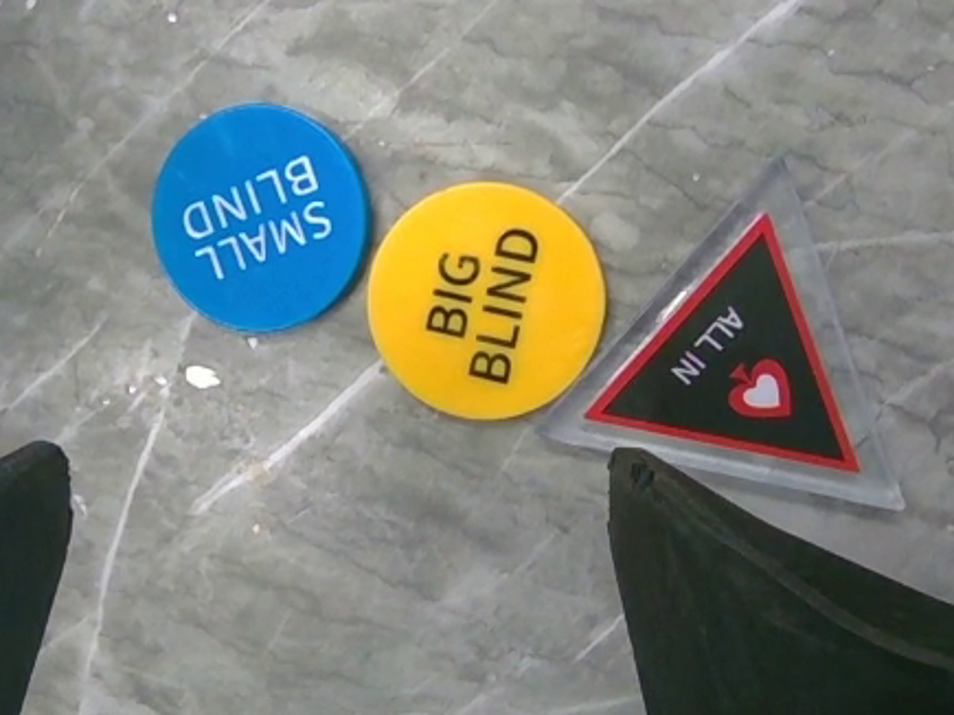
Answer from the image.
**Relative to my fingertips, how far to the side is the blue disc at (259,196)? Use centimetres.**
1.9 centimetres left

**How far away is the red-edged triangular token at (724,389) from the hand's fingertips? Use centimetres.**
8.5 centimetres

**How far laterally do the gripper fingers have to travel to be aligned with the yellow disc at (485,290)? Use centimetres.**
3.0 centimetres right

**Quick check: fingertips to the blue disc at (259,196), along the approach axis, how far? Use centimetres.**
7.8 centimetres

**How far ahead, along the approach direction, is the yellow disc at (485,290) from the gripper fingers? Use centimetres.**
5.6 centimetres

